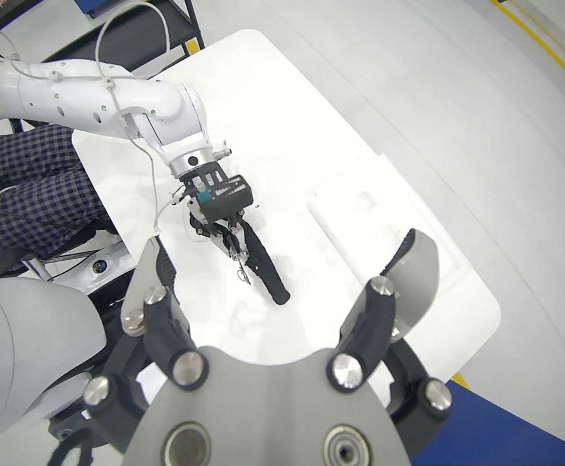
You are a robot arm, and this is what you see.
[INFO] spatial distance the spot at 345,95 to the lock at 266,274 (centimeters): 134
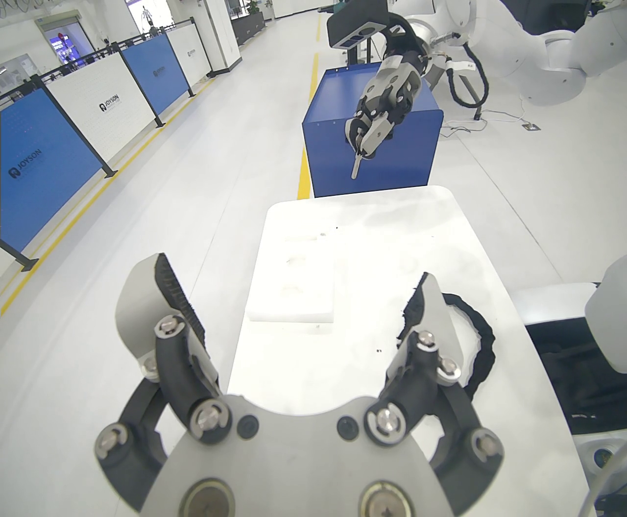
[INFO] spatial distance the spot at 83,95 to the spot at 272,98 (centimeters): 241
